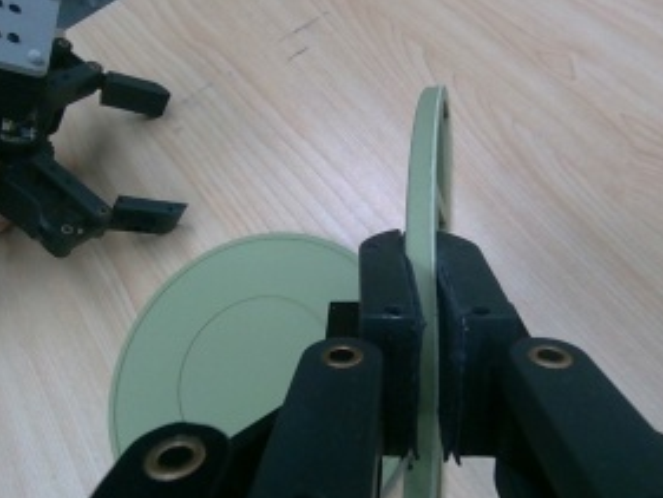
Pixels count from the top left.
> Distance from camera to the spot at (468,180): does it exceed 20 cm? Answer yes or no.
Yes.
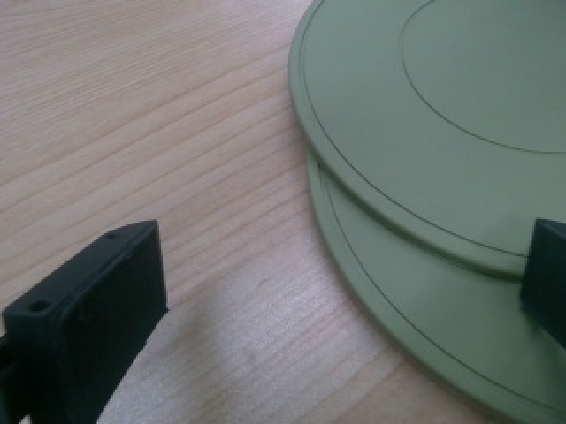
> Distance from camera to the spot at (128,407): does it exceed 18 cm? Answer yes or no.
No.
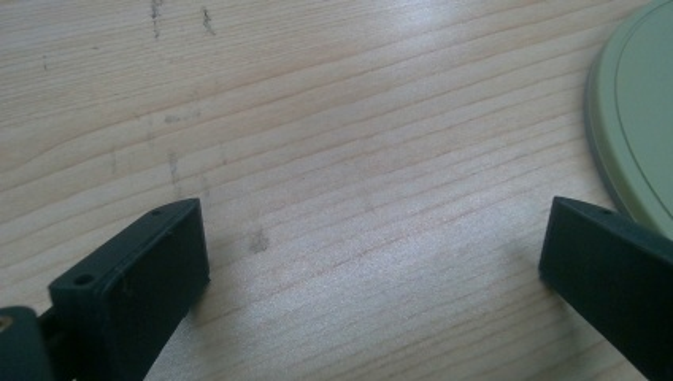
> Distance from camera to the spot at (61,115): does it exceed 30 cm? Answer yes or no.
No.
